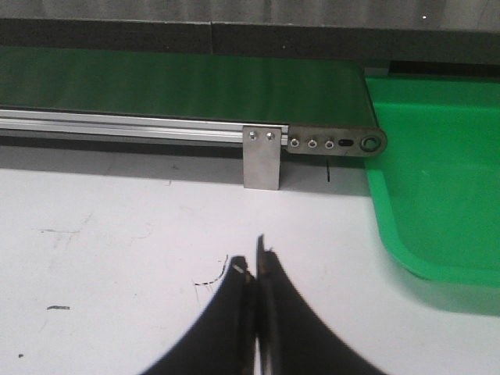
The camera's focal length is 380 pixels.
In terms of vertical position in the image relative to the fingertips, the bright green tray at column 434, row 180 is further up.
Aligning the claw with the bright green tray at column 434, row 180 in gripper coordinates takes 17.6 cm to the right and 6.2 cm down.
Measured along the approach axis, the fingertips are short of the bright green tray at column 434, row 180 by 25.4 cm.
